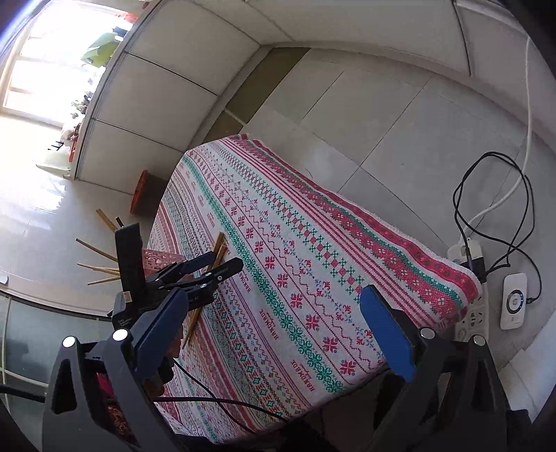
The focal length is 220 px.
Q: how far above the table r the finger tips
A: 76 millimetres
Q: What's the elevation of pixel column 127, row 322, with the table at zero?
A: 142 millimetres
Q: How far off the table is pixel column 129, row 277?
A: 141 millimetres
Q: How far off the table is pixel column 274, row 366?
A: 0 millimetres
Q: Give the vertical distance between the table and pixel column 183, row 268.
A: 54 millimetres
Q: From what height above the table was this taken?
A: 175 millimetres
